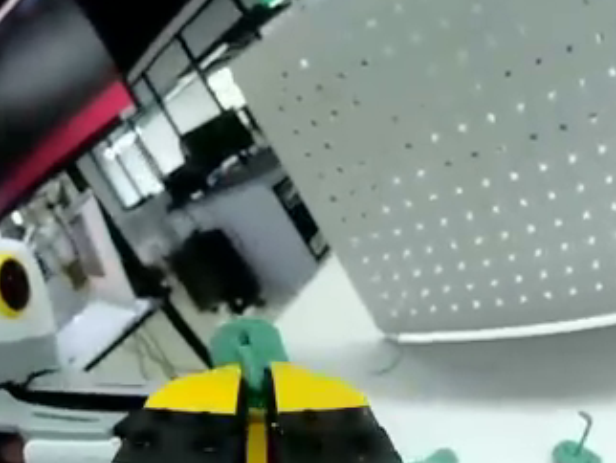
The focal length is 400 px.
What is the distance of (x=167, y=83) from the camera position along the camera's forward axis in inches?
188.01

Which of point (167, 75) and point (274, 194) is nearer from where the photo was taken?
point (274, 194)

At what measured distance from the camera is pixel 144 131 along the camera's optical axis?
5310 millimetres

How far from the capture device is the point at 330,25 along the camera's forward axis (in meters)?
0.300

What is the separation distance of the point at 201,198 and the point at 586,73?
8.799 ft

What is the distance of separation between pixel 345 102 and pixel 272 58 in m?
0.081

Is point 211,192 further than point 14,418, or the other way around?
point 211,192

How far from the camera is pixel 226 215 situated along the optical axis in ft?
8.637

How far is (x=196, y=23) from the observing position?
4.066 meters

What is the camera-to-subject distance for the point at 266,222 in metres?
2.556

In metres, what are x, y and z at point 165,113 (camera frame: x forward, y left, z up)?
(5.031, 1.899, 1.560)

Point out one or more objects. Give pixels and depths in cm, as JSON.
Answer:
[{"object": "white pegboard mounting plate", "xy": [594, 125], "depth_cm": 23.4}]

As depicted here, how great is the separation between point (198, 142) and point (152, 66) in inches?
104.89

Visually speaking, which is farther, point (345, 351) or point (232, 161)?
point (232, 161)

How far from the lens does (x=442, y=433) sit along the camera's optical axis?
0.330 meters

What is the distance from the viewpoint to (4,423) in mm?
92

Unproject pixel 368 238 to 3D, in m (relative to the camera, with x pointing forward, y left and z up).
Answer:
(0.416, -0.062, -0.008)

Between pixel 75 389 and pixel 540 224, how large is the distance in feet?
1.114
